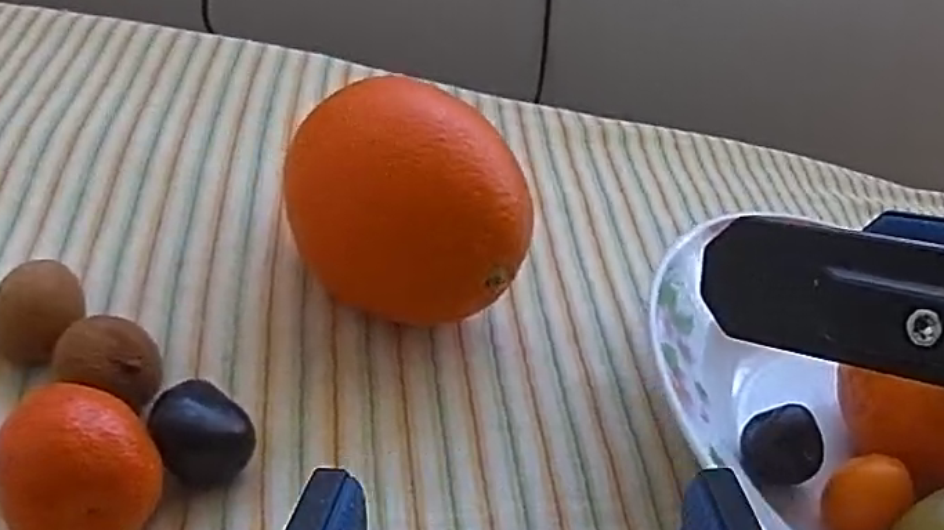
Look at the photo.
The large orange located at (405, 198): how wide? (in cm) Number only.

6.1

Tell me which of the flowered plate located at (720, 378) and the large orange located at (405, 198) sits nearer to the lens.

large orange

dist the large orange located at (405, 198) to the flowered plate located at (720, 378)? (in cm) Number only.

10.6

